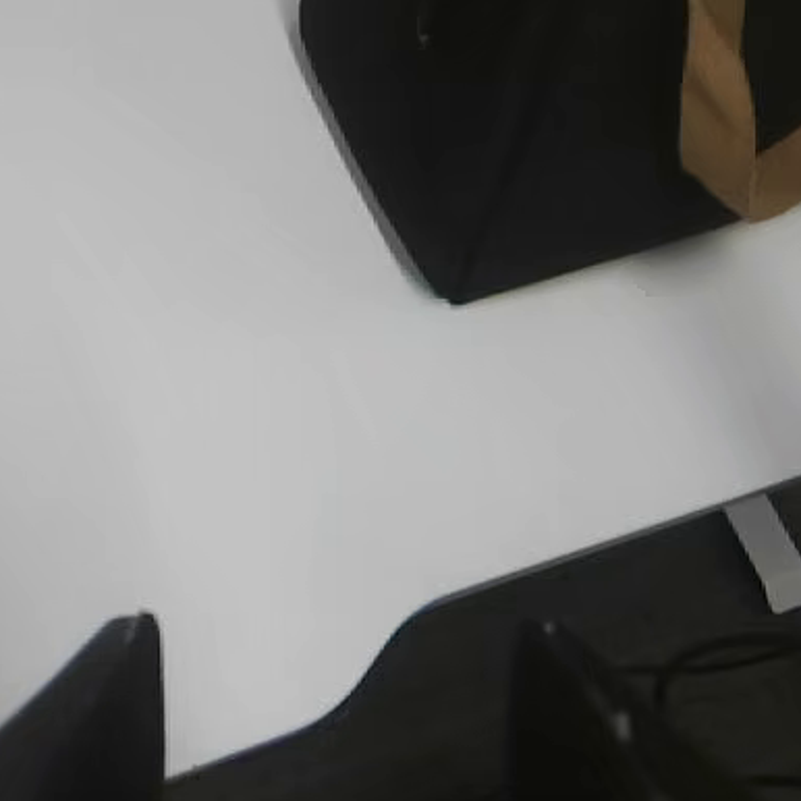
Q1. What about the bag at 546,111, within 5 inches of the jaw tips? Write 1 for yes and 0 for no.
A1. 0

